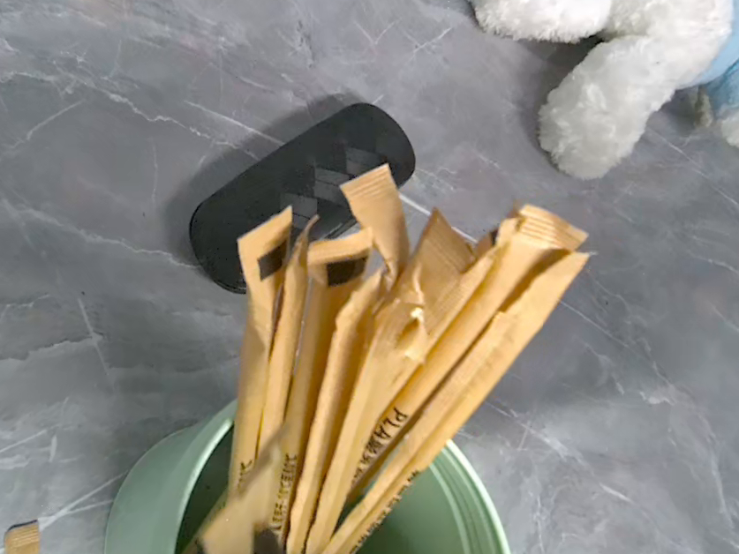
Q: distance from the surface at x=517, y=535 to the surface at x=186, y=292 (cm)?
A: 23.2 centimetres
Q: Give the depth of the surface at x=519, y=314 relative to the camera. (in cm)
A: 15.3 centimetres
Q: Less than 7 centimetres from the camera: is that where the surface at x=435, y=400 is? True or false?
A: false
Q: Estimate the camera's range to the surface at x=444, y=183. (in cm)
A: 43.6 centimetres
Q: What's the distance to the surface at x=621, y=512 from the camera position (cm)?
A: 42.0 centimetres
